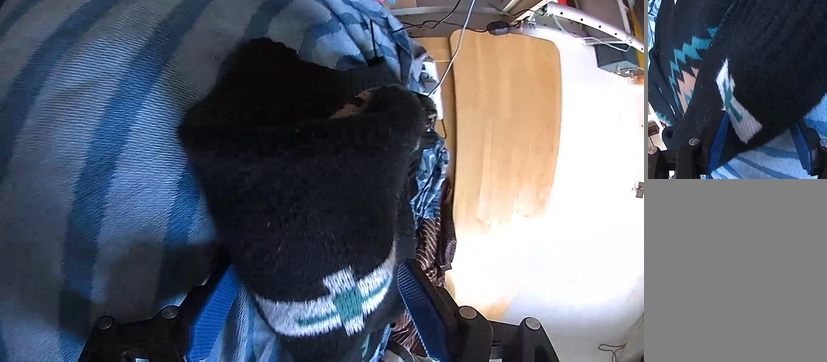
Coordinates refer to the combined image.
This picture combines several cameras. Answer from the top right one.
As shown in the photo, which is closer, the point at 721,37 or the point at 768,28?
the point at 768,28

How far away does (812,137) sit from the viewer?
0.08 m

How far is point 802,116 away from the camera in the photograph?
0.346ft

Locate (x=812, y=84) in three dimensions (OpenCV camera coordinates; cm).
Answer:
(5.1, -0.2, 9.1)

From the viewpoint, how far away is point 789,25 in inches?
3.39

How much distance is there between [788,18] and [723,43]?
70 mm

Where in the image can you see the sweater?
(760,23)

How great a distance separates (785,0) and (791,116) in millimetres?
88

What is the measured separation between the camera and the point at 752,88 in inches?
4.78

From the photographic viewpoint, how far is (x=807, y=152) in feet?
0.23

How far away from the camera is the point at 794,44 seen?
8.7 centimetres

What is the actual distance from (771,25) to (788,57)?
0.03 m

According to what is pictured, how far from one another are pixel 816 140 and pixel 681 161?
0.08 metres

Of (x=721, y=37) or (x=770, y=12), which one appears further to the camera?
(x=721, y=37)

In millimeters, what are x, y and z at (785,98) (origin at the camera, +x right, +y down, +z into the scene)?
(36, 8, 106)

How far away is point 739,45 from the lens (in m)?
0.12

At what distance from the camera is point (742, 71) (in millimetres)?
122
